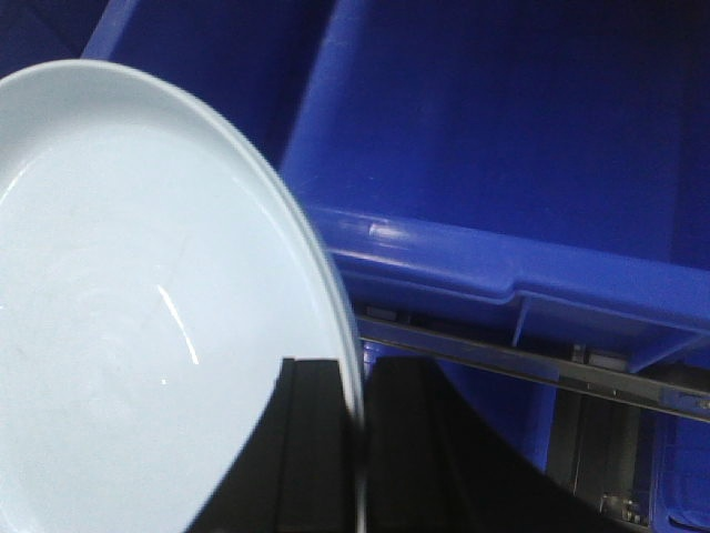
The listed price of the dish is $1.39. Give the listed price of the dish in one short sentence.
The listed price of the dish is $1.39.

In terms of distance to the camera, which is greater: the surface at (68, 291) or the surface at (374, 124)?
The surface at (374, 124) is further.

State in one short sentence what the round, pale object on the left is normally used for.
It is normally used for holding or serving food.

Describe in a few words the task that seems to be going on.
Moving a dish with a gripper

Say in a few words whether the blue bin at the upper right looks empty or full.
The visible part looks empty.

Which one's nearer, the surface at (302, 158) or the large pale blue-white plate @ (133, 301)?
Pretty sure it's the large pale blue-white plate @ (133, 301).

